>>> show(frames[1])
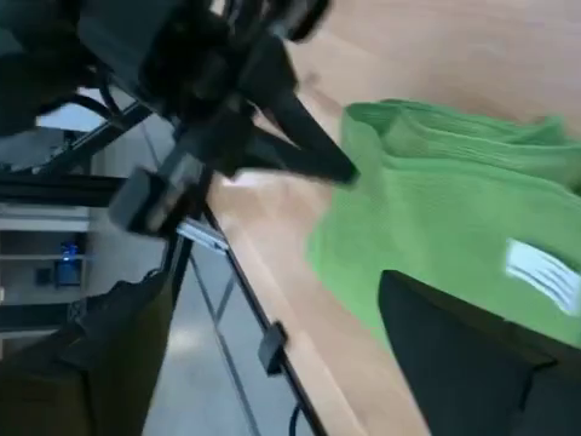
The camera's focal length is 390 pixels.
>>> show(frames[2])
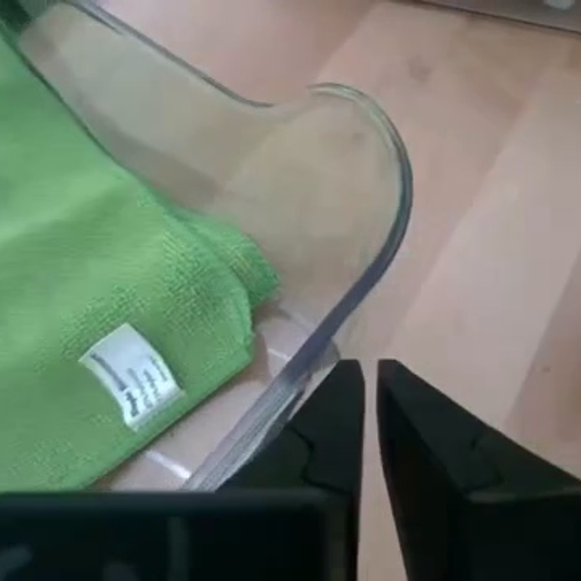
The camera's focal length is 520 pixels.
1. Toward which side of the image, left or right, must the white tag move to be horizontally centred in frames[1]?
left
